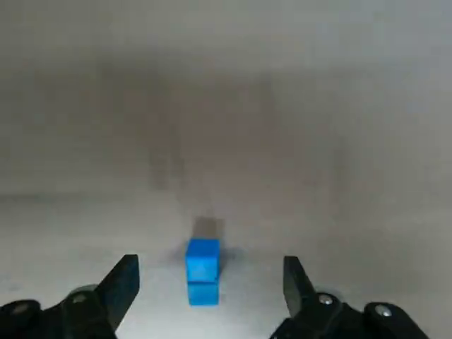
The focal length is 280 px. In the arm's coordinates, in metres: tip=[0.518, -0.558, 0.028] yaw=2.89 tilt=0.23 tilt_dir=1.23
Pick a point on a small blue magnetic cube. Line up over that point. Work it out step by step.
Small blue magnetic cube: pixel (203, 251)
Going straight down, the gripper lands at: (216, 231)
Error right in the image ~ -0.007 m
Error up in the image ~ -0.005 m
Image right, in the arm's axes = (cos(yaw), sin(yaw)) = (cos(2.89), sin(2.89)) = (-0.969, 0.249)
Image up, in the arm's axes = (-sin(yaw), cos(yaw)) = (-0.249, -0.969)
Move = error right * image right + error up * image up = -0.007 * (-0.969, 0.249) + (-0.005) * (-0.249, -0.969) = (0.008, 0.003) m
Goal = tip + move = (0.518, -0.558) + (0.008, 0.003) = (0.526, -0.555) m
Distance to move = sqrt(0.008**2 + 0.003**2) = 0.009 m
Already lined up (within 0.02 m)? 0.009 < 0.02, so yes
